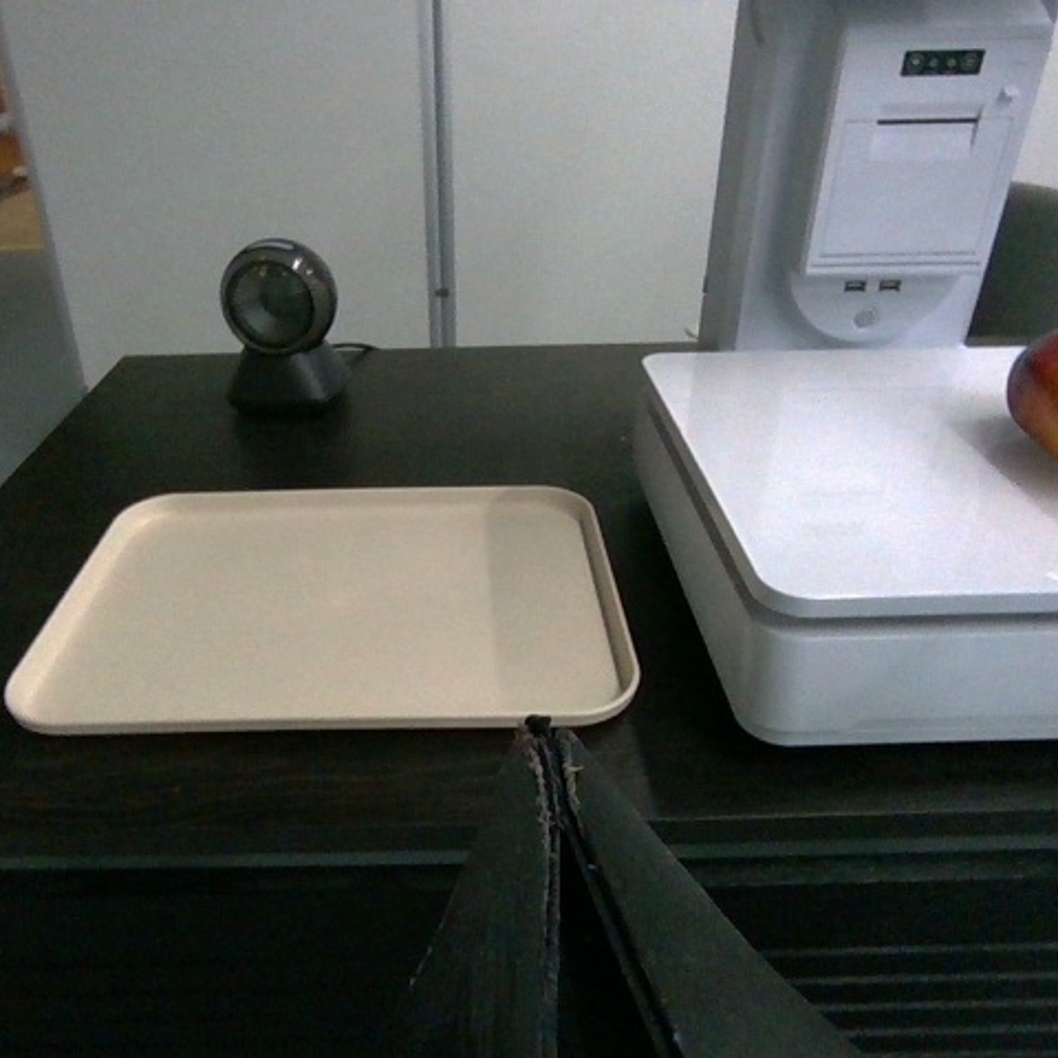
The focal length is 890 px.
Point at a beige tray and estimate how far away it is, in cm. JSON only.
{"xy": [366, 607], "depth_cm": 49.0}
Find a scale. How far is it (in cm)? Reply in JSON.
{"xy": [836, 362], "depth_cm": 55.4}
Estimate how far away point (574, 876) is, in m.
0.081
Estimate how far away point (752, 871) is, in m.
0.367
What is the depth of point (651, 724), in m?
0.408
